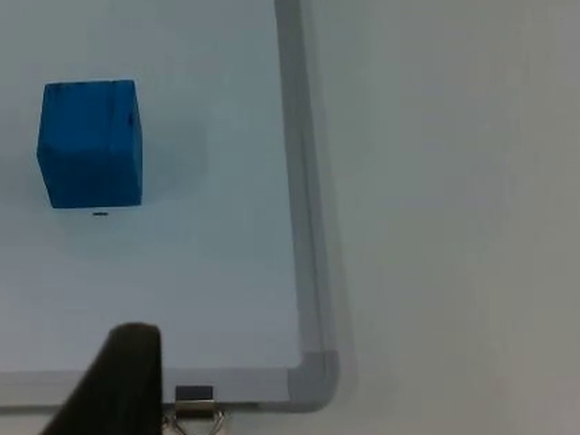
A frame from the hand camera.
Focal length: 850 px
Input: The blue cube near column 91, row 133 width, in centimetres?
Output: Just about 5.1 centimetres.
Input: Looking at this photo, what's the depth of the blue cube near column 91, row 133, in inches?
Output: That's 16.9 inches.
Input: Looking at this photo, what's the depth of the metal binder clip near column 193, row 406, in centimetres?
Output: It's 39.0 centimetres away.
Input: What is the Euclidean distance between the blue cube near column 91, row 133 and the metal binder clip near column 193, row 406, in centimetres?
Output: Around 14.1 centimetres, point to point.
